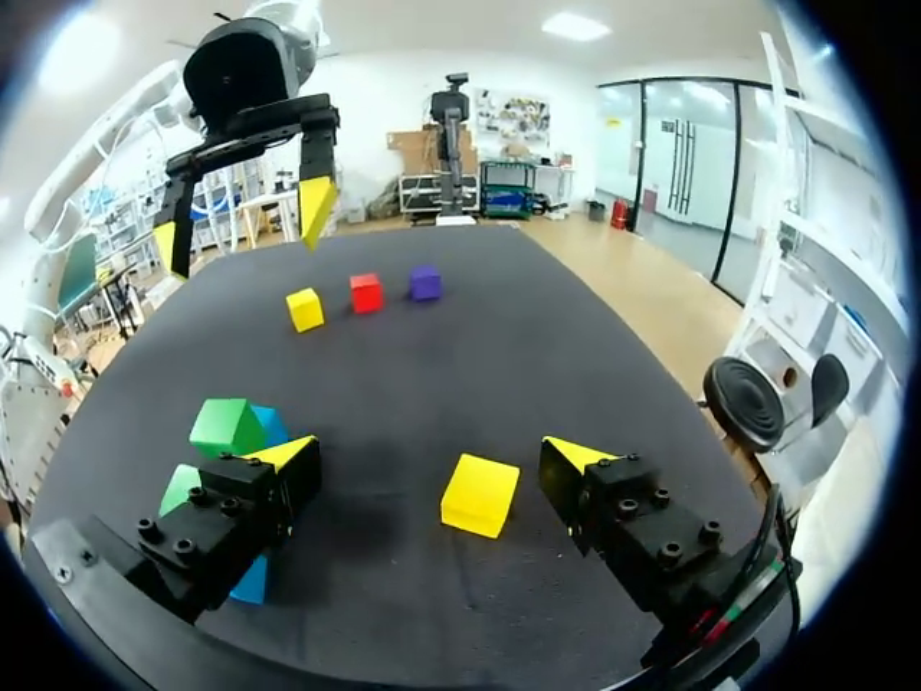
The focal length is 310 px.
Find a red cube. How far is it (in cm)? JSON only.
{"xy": [366, 287], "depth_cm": 30.7}
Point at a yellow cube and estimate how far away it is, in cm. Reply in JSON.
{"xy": [481, 488], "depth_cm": 12.9}
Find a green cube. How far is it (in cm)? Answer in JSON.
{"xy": [228, 428], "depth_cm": 11.7}
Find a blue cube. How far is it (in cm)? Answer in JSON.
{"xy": [277, 435], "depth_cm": 16.5}
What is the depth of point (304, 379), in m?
0.234
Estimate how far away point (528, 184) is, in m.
3.855
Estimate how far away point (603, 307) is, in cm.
32.0
